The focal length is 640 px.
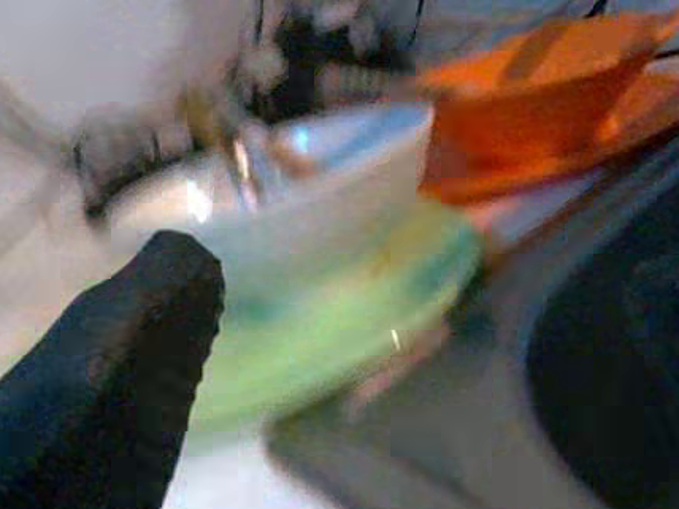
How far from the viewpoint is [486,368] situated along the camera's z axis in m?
0.227

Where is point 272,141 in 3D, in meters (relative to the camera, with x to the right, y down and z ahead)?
(-0.040, -0.068, 0.386)

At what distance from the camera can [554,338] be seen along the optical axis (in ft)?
0.822

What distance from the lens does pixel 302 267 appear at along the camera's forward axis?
268 millimetres

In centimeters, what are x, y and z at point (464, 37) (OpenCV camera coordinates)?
(13.5, -23.6, 67.0)

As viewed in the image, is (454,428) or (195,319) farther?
(454,428)

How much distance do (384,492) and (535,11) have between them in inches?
20.38

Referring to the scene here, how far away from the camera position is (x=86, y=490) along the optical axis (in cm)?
6.5

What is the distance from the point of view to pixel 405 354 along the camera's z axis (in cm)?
24.5

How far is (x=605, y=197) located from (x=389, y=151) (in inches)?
5.30

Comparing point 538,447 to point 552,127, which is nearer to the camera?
point 538,447

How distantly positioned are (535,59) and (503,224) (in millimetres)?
200

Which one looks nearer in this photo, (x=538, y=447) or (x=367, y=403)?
(x=538, y=447)

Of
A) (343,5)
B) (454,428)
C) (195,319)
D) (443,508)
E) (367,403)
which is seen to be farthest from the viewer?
(343,5)

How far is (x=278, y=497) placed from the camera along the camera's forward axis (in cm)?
20.4

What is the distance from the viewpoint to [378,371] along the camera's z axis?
24.0cm

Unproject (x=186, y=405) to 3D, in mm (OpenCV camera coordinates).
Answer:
(-20, 20, 88)

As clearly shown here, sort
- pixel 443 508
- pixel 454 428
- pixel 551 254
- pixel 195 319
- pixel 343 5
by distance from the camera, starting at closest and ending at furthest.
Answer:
pixel 195 319 < pixel 443 508 < pixel 454 428 < pixel 551 254 < pixel 343 5

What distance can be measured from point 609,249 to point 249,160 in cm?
21.0

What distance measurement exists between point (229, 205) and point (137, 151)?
475 millimetres

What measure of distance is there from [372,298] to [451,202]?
11.4 cm

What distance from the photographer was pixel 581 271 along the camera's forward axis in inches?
10.84

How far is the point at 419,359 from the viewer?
0.796 feet
